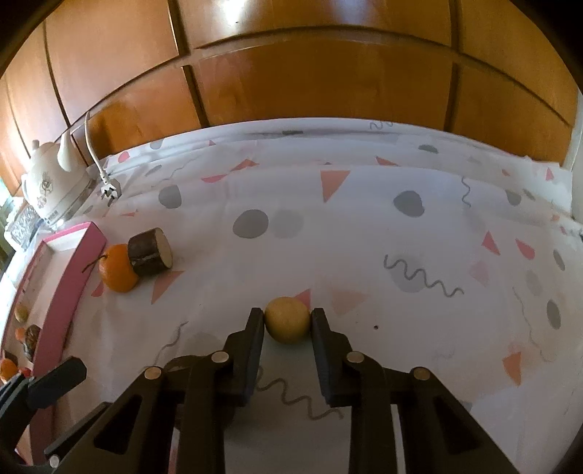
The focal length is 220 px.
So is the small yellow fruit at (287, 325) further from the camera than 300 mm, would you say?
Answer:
No.
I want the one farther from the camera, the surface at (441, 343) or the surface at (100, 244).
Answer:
The surface at (100, 244).
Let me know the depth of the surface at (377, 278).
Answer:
141 mm.
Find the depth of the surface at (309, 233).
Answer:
170 mm.
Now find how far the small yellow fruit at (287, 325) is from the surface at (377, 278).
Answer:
70 mm.
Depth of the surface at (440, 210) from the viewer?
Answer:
167 mm.
